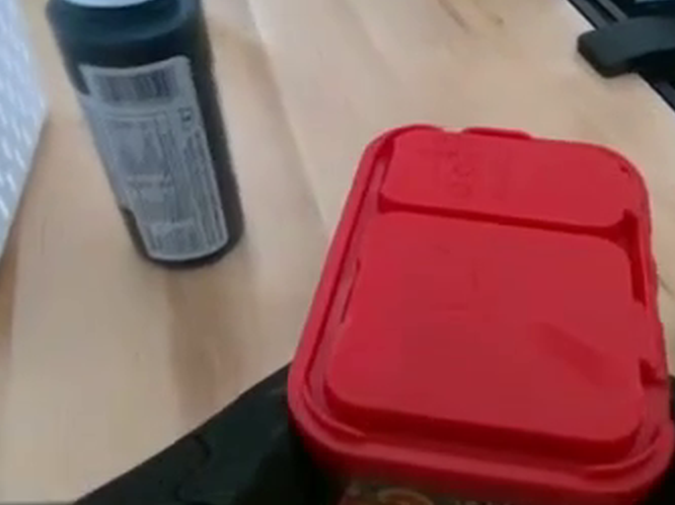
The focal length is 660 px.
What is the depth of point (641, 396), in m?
0.074
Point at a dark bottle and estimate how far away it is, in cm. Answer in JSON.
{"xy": [124, 11], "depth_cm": 14.0}
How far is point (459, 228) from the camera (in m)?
0.089
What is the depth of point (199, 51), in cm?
15.6
